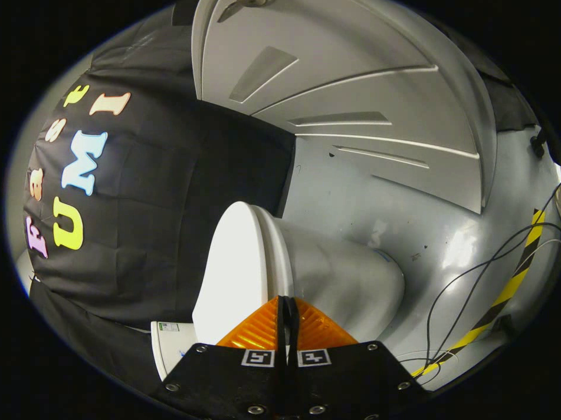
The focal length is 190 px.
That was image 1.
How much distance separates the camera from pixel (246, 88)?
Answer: 7.7in.
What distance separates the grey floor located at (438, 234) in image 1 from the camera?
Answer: 14.1in.
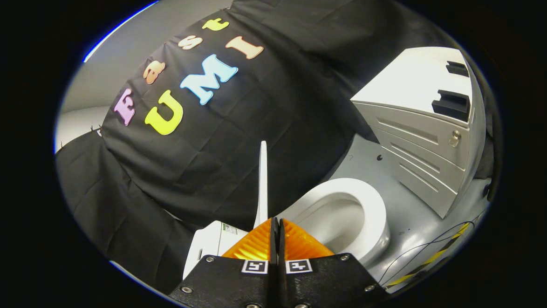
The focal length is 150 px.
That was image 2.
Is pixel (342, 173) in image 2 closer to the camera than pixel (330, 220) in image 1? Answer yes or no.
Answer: No.
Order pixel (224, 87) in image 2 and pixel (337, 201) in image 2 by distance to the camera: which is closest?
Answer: Pixel (337, 201) in image 2.
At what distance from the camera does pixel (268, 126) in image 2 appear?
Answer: 38.4in.
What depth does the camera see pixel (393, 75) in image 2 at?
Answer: 11.8in.
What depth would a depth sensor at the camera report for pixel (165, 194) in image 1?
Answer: 31.5in.
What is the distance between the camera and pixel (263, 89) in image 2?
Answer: 36.6in.
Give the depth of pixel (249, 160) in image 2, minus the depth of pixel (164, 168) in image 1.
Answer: 7.9in.
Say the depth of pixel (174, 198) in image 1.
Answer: 32.4in.
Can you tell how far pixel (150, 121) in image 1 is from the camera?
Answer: 27.8in.
